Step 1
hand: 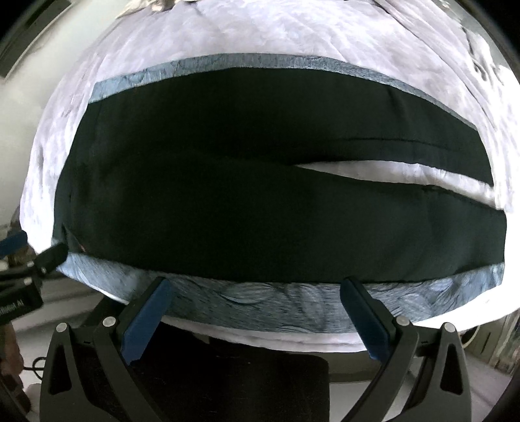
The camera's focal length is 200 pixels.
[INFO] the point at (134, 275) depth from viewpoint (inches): 6.2
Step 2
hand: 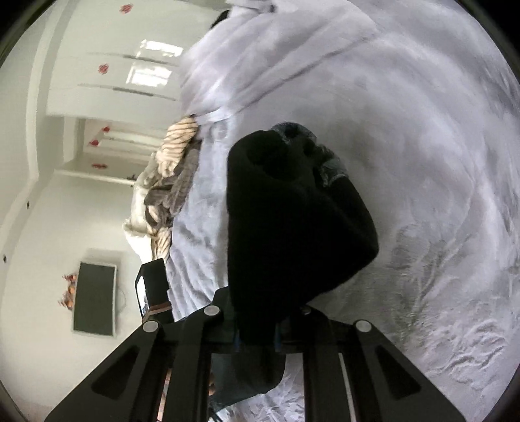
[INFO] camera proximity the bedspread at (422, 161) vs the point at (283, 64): bedspread at (422, 161)
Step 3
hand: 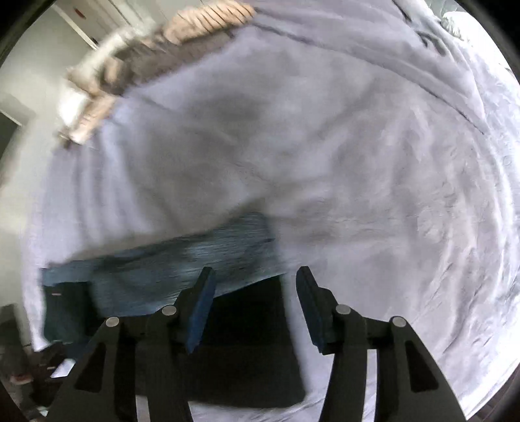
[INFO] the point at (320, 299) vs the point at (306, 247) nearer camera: point at (320, 299)
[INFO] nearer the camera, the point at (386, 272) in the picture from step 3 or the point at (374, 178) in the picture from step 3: point at (386, 272) in the picture from step 3
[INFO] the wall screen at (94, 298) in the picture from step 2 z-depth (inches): 47.9
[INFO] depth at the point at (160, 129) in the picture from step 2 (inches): 78.9
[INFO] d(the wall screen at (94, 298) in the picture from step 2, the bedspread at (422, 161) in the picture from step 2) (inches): 79.5
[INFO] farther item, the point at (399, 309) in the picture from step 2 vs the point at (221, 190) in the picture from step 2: point at (221, 190) in the picture from step 2
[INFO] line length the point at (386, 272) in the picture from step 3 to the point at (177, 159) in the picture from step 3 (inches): 10.7
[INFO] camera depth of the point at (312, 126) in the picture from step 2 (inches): 7.9
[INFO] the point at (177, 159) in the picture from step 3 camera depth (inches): 9.4
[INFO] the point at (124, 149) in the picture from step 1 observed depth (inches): 8.1
